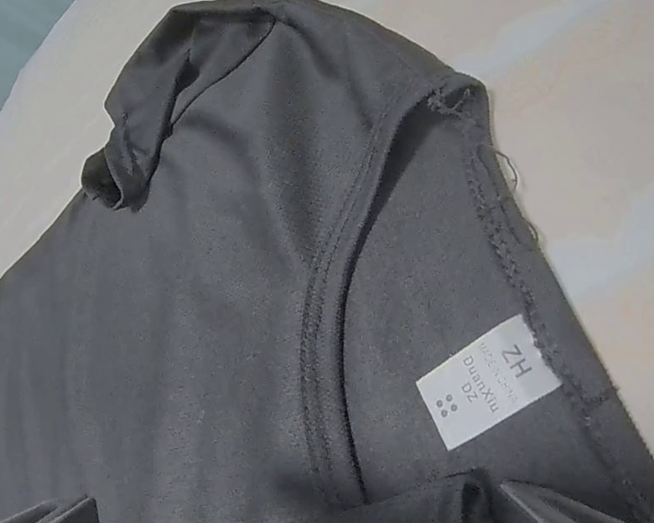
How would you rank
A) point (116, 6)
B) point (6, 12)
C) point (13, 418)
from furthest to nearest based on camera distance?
point (6, 12)
point (116, 6)
point (13, 418)

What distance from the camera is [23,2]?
1283 millimetres

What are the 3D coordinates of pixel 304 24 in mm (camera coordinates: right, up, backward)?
(-8, 105, -180)

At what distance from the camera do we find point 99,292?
8.62 inches

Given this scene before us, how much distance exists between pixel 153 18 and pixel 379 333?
40.2 cm

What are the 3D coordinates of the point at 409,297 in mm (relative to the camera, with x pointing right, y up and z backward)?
(23, -10, -119)

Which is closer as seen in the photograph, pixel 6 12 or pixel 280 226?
pixel 280 226

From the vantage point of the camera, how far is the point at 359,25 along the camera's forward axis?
0.527 ft

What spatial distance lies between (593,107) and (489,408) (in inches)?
3.37

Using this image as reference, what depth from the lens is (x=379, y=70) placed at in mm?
146

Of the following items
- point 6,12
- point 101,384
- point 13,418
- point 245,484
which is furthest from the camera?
point 6,12

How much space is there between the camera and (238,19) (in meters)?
0.221

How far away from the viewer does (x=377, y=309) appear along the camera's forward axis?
123 millimetres

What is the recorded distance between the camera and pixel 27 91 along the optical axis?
805 millimetres

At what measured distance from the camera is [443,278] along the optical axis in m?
0.115

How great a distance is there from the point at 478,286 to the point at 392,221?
3.4 centimetres

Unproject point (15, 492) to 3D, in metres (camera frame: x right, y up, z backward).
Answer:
(-0.189, -0.141, -0.204)

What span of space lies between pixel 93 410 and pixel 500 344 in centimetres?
18.3

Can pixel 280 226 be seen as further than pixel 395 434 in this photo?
Yes

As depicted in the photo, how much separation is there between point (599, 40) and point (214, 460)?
181 mm

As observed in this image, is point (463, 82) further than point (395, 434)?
Yes

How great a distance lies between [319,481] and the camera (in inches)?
4.27

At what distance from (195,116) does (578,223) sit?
192 mm
